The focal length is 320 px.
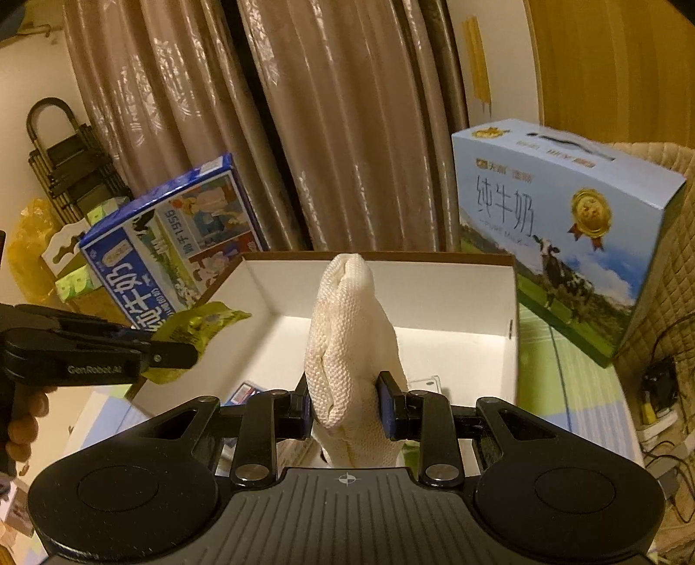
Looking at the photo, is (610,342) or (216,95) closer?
(610,342)

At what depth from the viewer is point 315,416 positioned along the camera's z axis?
0.110 meters

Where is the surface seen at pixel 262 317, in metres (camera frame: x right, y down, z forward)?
(-0.127, 0.025, 0.475)

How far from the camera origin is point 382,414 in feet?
0.372

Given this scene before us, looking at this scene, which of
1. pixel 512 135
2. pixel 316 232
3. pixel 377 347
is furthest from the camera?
pixel 316 232

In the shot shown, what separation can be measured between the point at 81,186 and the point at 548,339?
2.070 meters

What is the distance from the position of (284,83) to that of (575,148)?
3.886ft

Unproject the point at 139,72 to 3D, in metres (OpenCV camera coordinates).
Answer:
(-0.989, -1.086, 1.015)

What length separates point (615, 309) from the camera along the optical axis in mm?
240

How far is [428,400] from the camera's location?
9.1 cm

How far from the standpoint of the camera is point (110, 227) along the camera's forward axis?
0.383 metres

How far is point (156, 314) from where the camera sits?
494 millimetres

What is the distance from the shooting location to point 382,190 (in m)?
1.368

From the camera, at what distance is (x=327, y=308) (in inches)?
4.81

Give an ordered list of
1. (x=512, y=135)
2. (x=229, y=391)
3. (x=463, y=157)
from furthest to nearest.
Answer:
(x=229, y=391) → (x=463, y=157) → (x=512, y=135)

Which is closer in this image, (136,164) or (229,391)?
(229,391)

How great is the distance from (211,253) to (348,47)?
3.370 ft

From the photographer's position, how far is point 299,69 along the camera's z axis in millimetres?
1046

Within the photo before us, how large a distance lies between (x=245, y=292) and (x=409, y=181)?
3.475ft

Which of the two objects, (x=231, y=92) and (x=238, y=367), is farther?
(x=231, y=92)

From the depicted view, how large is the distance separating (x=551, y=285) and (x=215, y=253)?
46.5cm

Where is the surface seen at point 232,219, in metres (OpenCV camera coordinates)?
(-0.170, -0.121, 0.450)

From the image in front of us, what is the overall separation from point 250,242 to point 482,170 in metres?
0.345
